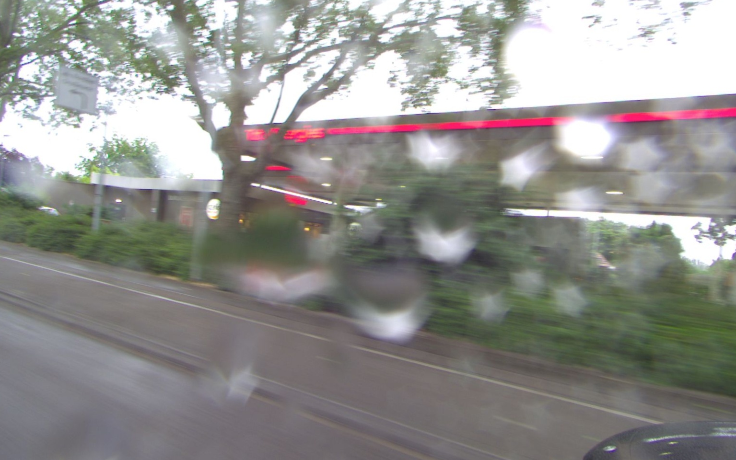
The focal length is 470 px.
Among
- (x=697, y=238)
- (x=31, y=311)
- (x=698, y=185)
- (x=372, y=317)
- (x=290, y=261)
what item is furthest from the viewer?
(x=697, y=238)

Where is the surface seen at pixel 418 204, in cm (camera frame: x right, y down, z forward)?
(97, -47, 901)

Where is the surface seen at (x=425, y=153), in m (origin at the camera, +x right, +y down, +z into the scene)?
(1.15, -1.47, 9.55)

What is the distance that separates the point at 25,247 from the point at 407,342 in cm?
1468

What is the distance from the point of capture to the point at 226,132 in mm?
17318

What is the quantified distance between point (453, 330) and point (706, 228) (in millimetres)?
49807

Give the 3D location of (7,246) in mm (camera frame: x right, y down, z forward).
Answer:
(-12211, 533, 16209)

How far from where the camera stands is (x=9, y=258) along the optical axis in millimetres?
13041

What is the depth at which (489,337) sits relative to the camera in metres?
7.69

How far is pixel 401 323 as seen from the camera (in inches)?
342

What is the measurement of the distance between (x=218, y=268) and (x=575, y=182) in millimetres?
15538

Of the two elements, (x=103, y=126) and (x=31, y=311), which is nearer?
(x=31, y=311)

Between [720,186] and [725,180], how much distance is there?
4.42ft

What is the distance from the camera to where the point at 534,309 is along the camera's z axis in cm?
748

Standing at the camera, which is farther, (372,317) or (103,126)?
(103,126)

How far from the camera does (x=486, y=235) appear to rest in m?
9.89

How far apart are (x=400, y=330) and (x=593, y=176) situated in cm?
1342

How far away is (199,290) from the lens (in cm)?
1086

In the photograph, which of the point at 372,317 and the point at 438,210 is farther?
the point at 438,210

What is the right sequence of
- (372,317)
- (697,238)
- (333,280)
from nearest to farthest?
1. (372,317)
2. (333,280)
3. (697,238)

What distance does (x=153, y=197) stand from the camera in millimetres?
34570

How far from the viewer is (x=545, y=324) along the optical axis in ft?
24.6

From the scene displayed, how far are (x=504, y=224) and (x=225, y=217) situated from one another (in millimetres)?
10407
